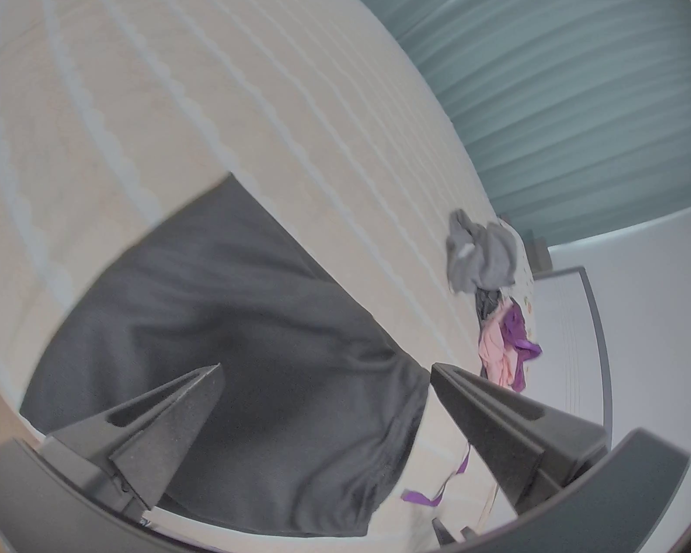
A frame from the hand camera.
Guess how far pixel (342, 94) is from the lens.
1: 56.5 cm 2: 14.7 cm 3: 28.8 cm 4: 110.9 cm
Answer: 3
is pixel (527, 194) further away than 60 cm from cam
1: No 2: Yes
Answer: 2
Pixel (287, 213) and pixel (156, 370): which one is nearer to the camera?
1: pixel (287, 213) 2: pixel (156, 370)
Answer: 2
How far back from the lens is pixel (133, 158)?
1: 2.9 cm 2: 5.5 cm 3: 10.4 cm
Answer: 3
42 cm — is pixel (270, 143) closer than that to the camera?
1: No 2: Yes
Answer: 2
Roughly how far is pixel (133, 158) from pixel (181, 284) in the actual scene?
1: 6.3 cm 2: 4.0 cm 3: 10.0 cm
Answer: 3
